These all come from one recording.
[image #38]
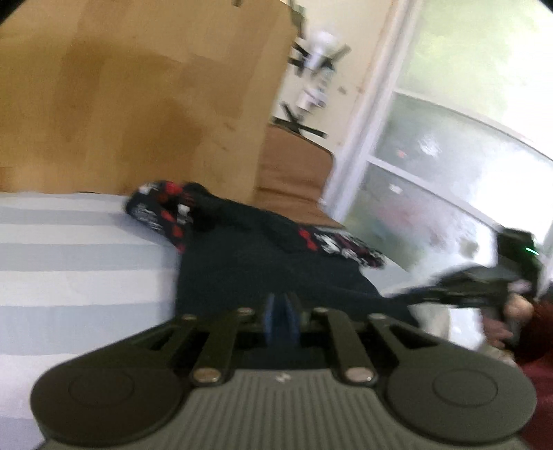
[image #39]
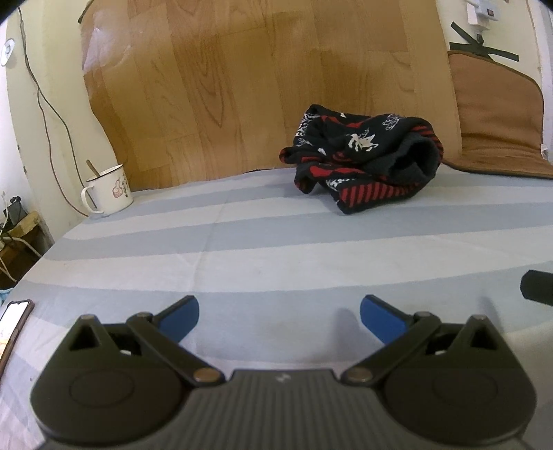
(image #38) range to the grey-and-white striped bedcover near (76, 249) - 28.4 cm
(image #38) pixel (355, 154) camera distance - 81.5 cm
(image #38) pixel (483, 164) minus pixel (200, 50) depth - 17.0 cm
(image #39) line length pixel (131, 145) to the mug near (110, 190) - 13.0 cm
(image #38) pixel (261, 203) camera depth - 68.2 cm
